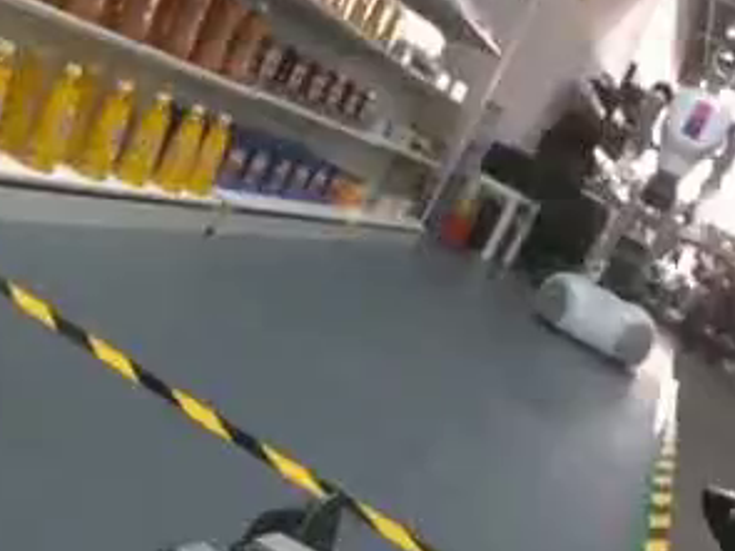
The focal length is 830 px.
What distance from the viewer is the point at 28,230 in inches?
77.12

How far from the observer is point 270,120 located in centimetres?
296.4

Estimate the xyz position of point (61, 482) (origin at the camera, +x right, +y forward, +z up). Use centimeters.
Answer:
(-36.6, 105.0, -25.1)

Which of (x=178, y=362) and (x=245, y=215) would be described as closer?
(x=178, y=362)

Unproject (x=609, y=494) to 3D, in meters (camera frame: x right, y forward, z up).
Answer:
(0.592, 1.942, -0.537)

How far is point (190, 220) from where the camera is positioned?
8.477 feet

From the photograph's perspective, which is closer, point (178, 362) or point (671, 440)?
point (178, 362)

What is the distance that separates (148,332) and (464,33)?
109.71 inches

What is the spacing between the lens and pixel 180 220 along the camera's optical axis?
254.1 cm

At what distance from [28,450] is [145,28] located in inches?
47.74

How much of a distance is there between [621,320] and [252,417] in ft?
9.55

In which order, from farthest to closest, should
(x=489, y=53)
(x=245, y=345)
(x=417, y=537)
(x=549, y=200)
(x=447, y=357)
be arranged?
1. (x=549, y=200)
2. (x=489, y=53)
3. (x=447, y=357)
4. (x=245, y=345)
5. (x=417, y=537)

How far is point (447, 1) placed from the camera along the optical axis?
3465mm

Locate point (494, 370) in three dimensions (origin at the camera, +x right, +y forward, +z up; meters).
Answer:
(0.432, 2.754, -0.319)

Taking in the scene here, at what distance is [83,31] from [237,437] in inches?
39.21

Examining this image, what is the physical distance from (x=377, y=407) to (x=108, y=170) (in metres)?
0.88

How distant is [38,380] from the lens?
1.28 metres

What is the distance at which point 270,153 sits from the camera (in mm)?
2980

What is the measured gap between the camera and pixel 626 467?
2.25m

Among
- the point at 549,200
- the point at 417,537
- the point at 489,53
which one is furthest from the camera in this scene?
the point at 549,200

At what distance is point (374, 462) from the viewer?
1.53 m

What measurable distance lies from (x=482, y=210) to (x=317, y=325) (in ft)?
12.28

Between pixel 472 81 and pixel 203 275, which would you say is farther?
pixel 472 81
